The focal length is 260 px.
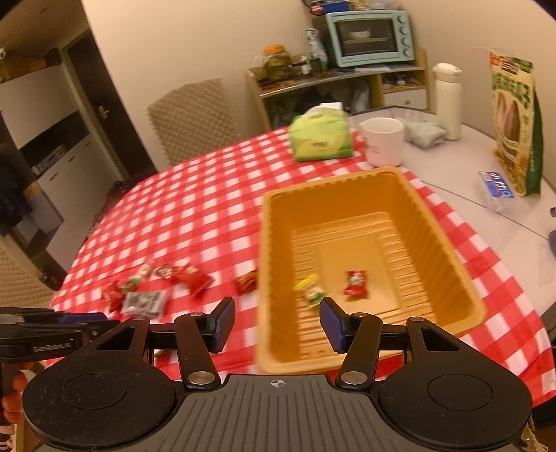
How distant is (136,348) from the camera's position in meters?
0.065

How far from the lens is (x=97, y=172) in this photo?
246.9cm

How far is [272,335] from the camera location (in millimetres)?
235

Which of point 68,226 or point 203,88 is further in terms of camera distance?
point 68,226

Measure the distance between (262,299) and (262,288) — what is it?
0.047 feet

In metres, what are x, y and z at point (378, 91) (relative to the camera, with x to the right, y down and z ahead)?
(0.497, -0.729, 1.056)

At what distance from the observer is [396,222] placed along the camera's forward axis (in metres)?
0.356

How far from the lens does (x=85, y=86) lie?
2104 millimetres

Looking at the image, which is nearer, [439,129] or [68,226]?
[439,129]

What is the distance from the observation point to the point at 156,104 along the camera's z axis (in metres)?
1.093

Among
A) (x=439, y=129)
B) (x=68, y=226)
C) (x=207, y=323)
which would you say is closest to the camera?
(x=207, y=323)

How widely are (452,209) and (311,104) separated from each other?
3.946ft

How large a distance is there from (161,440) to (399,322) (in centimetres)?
28.0

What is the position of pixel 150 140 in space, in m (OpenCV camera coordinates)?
(-0.782, -0.614, 1.385)

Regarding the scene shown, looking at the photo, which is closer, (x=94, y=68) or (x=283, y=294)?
(x=283, y=294)

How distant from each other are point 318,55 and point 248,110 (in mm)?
521

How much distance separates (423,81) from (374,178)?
3.867ft

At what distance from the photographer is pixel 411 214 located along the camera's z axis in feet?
1.014

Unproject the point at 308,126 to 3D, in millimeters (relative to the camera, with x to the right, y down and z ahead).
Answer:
(66, -243, 514)

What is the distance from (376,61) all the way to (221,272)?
1.266 meters

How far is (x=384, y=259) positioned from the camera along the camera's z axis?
12.93 inches

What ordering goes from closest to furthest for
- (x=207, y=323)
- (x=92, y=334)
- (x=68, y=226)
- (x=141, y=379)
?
(x=141, y=379), (x=207, y=323), (x=92, y=334), (x=68, y=226)

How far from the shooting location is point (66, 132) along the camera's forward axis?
6.730 feet
